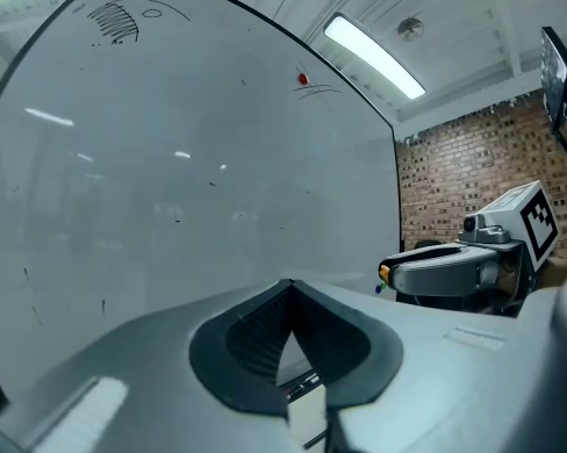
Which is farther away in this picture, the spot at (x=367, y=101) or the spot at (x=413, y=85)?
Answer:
Out of the spot at (x=367, y=101) and the spot at (x=413, y=85), the one further from the camera is the spot at (x=413, y=85).
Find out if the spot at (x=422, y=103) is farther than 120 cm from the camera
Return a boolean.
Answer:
true
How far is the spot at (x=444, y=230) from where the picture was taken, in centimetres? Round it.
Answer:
Seen from the camera, the spot at (x=444, y=230) lies at a depth of 156 cm.
